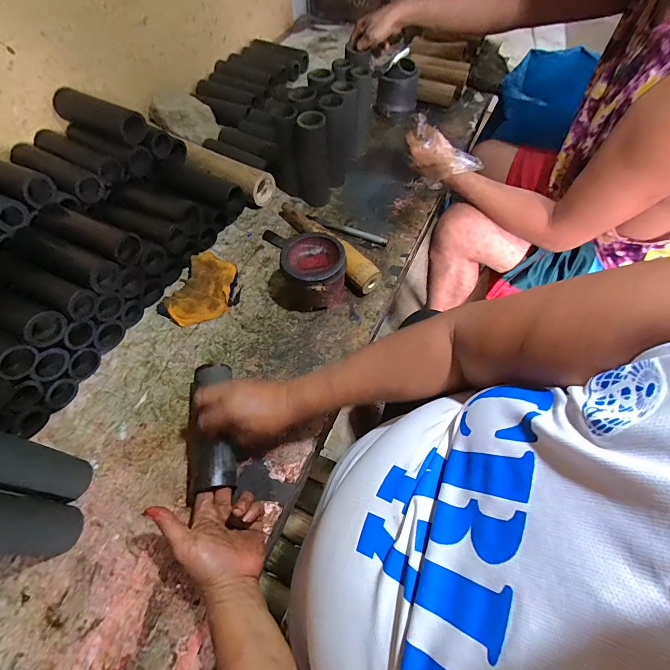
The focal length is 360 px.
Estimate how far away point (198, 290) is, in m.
0.67
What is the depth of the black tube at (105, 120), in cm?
70.5
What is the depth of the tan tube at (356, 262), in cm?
71.8
